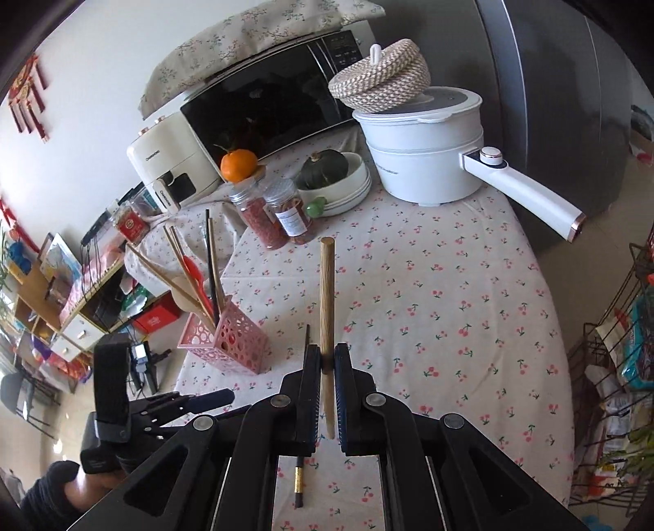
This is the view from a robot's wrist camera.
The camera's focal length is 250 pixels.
[request] What depth does the camera see the surface at (505, 167) at? Use a full sentence.
[reply] The camera is separated from the surface at (505, 167) by 254 mm.
[request] Is the surface at (425, 325) set back farther from the camera than the surface at (204, 156)? (yes/no)
[reply] No.
[request] Would you say the surface at (372, 237) is behind the surface at (263, 381), depth-wise, from the camera's view? (yes/no)
[reply] Yes.
[request] Would the surface at (464, 277) be farther from the viewpoint than the surface at (325, 345)? (yes/no)
[reply] Yes.
